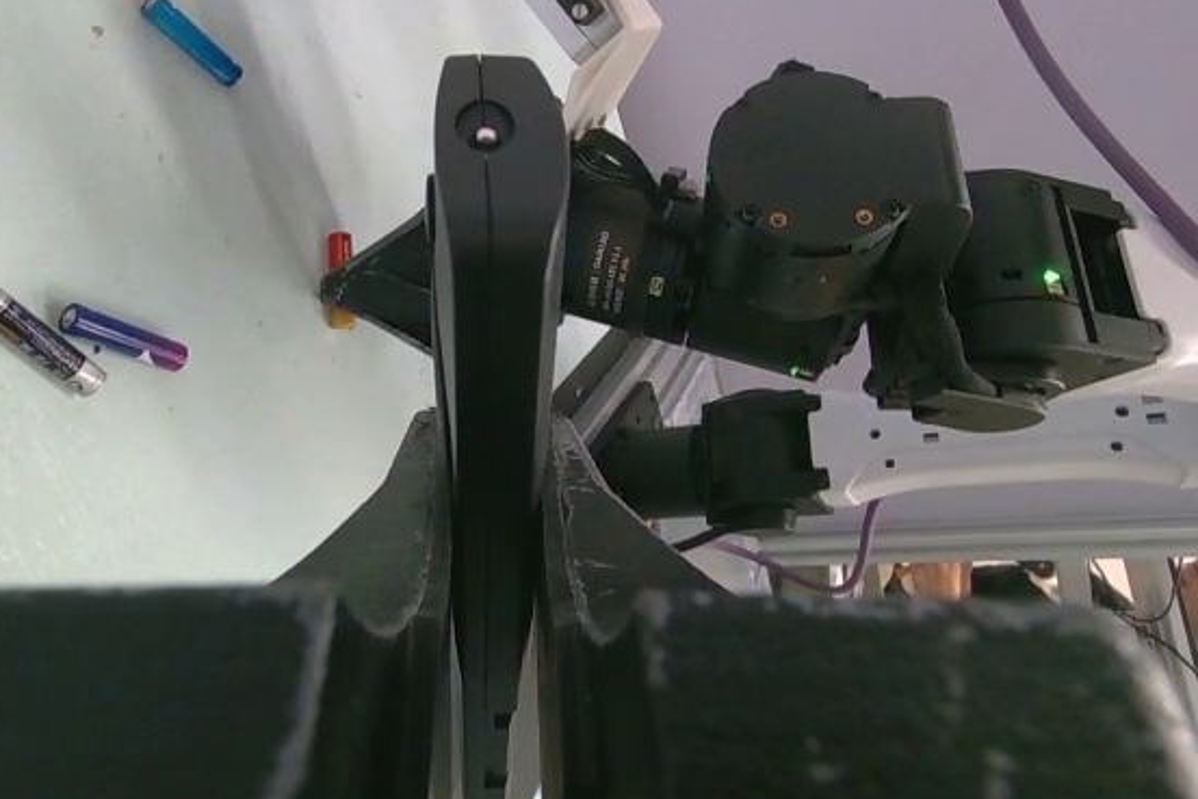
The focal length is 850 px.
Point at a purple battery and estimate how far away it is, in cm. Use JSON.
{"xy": [83, 323], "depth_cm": 26.0}
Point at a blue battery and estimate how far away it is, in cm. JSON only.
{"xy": [154, 9], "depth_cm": 30.8}
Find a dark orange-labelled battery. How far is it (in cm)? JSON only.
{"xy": [339, 243], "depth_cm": 38.0}
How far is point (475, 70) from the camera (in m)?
0.092
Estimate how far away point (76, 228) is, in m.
0.272
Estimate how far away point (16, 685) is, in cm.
3.3
